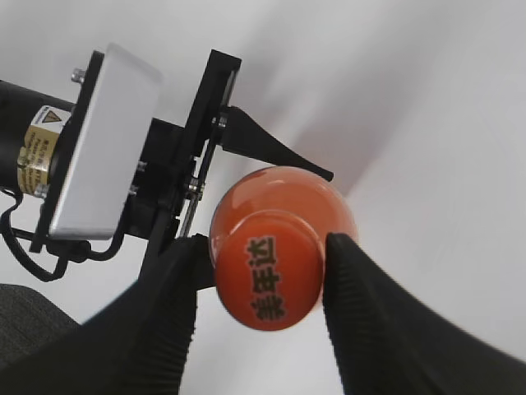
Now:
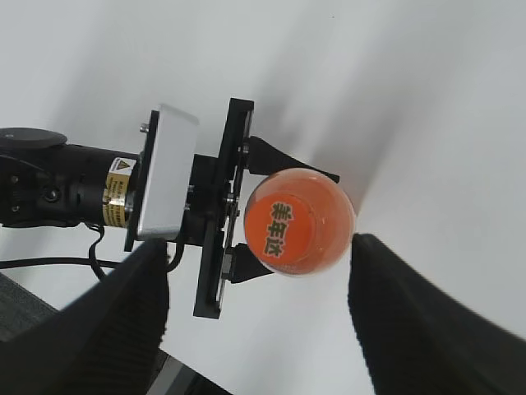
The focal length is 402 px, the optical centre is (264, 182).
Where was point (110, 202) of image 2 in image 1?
[28, 166]
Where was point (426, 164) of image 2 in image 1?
[426, 166]
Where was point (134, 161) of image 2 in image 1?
[68, 114]
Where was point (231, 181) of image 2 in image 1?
[197, 159]
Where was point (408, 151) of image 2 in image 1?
[410, 148]
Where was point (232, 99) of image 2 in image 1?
[213, 52]
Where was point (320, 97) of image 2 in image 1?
[319, 66]
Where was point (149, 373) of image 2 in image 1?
on the gripper
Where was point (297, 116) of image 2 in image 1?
[287, 84]
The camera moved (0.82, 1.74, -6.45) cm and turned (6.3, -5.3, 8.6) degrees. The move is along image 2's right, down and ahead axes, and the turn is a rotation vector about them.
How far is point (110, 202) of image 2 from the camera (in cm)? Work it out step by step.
In image 1: (28, 166)
Lens distortion: small
Without the rotation = (28, 166) rotated by (-6.3, 5.3, -8.6) degrees = (78, 241)
Parallax in y = 241 - 202 = 39 px
Pixels from centre = 241 - 182 = 59 px
Depth = (focal length * move down - pixels from centre * move ahead) / parallax = (402 * 1.74 - 59 * (-6.45)) / 39 = (699.48 - (-380.55)) / 39 = 1080.03 / 39 = 27.7 cm
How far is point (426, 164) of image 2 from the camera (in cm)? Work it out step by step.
In image 1: (426, 166)
Lens distortion: small
Without the rotation = (426, 166) rotated by (-6.3, 5.3, -8.6) degrees = (470, 182)
Parallax in x = 470 - 426 = 44 px
Pixels from centre = 470 - 264 = 206 px
Depth = (focal length * move right - pixels from centre * move ahead) / parallax = (402 * 0.82 - 206 * (-6.45)) / 44 = (329.64 - (-1328.7)) / 44 = 1658.34 / 44 = 37.7 cm
